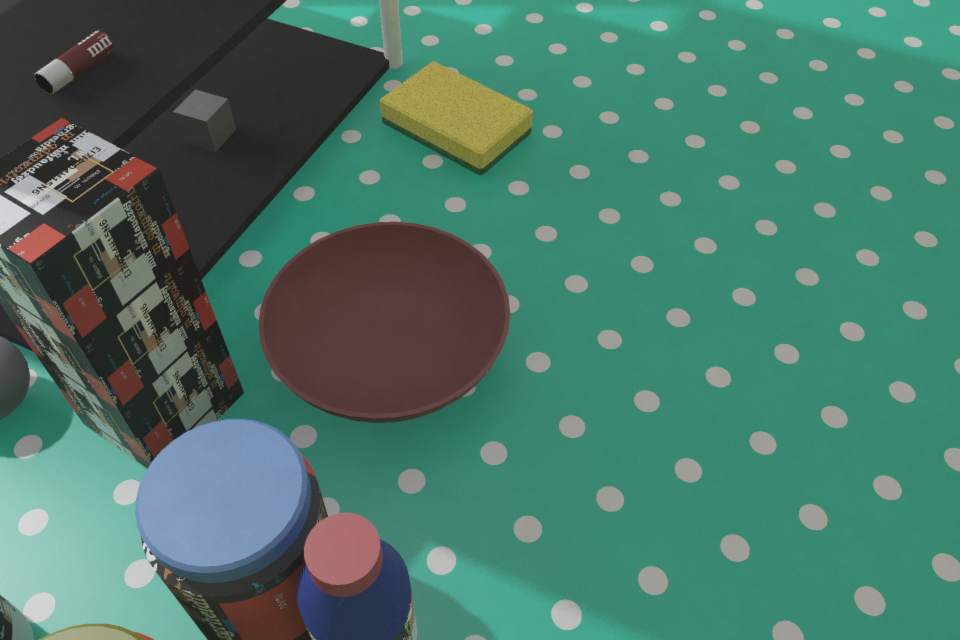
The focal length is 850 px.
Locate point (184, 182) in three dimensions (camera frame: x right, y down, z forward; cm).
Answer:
(-22.8, -10.6, 65.3)

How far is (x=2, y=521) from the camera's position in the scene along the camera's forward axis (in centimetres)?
48.8

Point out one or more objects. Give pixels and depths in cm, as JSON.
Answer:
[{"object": "bowl", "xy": [384, 321], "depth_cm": 57.6}, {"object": "jar", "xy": [231, 527], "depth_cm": 36.0}]

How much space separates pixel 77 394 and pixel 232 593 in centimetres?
18.4

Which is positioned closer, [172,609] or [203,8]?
[172,609]

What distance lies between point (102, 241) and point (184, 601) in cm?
16.7

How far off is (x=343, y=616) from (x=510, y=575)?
14.8 cm

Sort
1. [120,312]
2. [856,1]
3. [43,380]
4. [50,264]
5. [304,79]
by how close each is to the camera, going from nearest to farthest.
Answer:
1. [50,264]
2. [120,312]
3. [43,380]
4. [304,79]
5. [856,1]

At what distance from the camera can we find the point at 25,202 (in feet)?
1.24

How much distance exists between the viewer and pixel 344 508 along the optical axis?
0.49 meters

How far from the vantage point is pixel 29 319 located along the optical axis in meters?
0.42

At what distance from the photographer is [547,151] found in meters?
0.69

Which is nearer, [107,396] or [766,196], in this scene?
[107,396]

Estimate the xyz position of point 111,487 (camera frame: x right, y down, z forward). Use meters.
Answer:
(-0.219, 0.100, 0.502)

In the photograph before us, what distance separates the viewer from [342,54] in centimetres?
75.8

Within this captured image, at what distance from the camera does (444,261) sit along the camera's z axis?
0.58 metres

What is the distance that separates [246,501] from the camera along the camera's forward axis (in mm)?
367

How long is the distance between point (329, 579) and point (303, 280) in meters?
0.28
